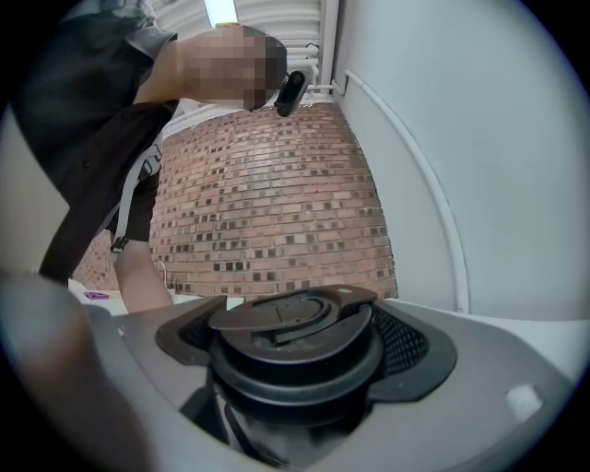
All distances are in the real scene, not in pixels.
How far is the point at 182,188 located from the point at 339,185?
1.111 metres

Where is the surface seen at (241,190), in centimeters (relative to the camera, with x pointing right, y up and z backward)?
(-35.4, 26.9, -81.0)

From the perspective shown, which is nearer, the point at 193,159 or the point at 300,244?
the point at 300,244

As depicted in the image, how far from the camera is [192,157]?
915 mm

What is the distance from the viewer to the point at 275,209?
0.771m

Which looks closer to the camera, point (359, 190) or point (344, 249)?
point (344, 249)

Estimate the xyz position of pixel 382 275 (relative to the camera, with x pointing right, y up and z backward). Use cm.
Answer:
(45.1, -22.3, -66.6)

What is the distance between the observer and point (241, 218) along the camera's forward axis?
2.508ft

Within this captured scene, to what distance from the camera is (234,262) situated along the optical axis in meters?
0.705

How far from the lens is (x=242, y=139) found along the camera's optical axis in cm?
92.7

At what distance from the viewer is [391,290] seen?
2.106 feet

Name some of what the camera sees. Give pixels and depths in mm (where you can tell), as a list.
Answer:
- brick wall [267, 212]: 768 mm
- dark flip-top lid [290, 332]

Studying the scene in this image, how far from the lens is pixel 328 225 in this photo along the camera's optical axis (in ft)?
2.429

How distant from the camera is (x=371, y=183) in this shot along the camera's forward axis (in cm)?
79.8

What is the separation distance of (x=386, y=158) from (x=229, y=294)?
44.17 inches

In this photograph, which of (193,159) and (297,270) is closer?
(297,270)

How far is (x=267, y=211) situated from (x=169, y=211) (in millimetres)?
772

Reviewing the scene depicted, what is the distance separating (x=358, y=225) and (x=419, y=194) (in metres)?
0.348
